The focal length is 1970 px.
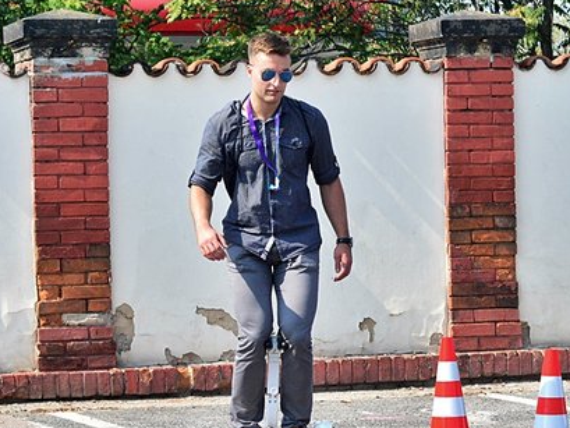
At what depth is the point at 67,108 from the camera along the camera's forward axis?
44.9ft

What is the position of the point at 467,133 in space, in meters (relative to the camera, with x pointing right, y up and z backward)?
(1.34, 0.59, -14.35)

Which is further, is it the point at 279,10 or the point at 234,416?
the point at 279,10

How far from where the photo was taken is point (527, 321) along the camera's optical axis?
1453 centimetres

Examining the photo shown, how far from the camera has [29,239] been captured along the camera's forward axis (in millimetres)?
13747

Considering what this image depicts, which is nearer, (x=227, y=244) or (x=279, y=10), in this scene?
(x=227, y=244)

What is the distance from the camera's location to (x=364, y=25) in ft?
103

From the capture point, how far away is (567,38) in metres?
33.4

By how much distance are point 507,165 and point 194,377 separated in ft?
9.21

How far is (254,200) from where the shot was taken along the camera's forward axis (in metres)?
8.96

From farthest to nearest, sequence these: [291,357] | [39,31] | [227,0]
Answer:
[227,0], [39,31], [291,357]

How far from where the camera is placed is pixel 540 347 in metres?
14.5

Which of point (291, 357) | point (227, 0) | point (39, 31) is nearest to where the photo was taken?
point (291, 357)

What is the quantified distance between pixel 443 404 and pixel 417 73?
14.9 ft

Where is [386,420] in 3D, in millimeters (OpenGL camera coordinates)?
(623, -1267, -12044)

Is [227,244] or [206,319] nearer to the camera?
[227,244]

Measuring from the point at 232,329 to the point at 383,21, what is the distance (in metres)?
19.2

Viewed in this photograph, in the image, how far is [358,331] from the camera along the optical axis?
46.9ft

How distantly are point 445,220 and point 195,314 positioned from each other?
1.97 m

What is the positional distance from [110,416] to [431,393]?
2416mm

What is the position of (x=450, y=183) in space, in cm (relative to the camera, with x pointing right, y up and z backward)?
(121, 22, -1433)

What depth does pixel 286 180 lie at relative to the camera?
353 inches

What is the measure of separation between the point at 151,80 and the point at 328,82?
130 cm
